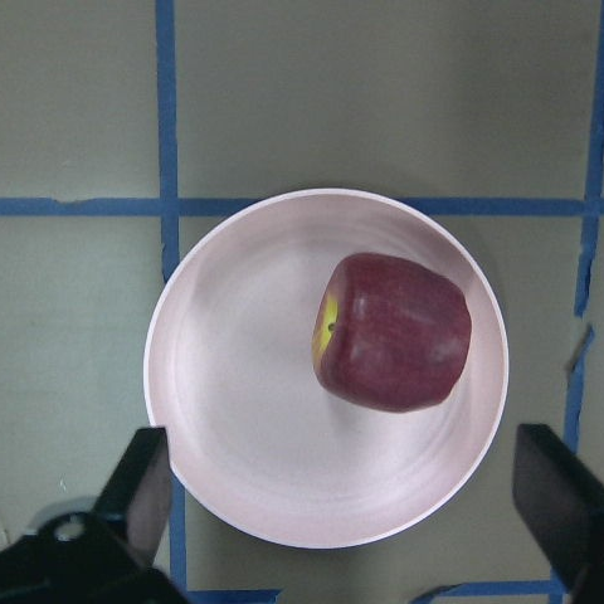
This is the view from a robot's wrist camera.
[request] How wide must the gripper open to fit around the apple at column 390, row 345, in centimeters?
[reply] Around 7.7 centimeters
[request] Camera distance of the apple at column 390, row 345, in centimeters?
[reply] Around 25.9 centimeters
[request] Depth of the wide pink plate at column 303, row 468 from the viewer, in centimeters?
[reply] Around 34.6 centimeters
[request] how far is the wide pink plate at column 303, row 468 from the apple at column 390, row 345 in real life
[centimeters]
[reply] Around 12.4 centimeters
